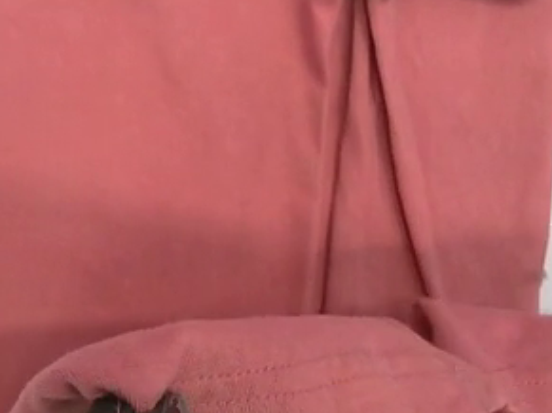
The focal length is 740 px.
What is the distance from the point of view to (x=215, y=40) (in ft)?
0.881

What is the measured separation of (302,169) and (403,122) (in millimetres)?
43

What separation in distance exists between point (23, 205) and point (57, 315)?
1.51 inches

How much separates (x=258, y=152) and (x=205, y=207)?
1.13 inches

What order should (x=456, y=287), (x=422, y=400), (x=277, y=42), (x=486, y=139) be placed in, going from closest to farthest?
(x=422, y=400), (x=277, y=42), (x=456, y=287), (x=486, y=139)

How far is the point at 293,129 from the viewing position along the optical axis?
10.89 inches

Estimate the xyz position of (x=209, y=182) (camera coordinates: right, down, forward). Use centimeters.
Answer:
(-2.4, -0.8, 26.4)

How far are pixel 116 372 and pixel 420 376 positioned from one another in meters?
0.084

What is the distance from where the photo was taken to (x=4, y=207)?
236 mm

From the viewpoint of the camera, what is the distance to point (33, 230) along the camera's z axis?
0.239m

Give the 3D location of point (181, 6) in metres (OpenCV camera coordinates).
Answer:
(-0.034, -0.069, 0.264)

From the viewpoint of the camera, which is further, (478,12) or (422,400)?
(478,12)

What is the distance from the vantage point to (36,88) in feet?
0.793

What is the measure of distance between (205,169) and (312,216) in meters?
0.043

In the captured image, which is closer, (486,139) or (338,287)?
(338,287)

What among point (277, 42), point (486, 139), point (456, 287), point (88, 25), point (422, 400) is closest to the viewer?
point (422, 400)

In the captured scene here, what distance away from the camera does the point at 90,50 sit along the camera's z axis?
0.820 feet

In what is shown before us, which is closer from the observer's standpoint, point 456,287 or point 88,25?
point 88,25

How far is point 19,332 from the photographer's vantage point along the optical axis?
0.232 m

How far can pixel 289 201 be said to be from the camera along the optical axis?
10.78 inches

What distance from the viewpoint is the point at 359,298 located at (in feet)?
0.920

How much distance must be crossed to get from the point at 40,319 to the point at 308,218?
0.335 ft

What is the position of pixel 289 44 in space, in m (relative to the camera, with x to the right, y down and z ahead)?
(0.004, -0.058, 0.275)
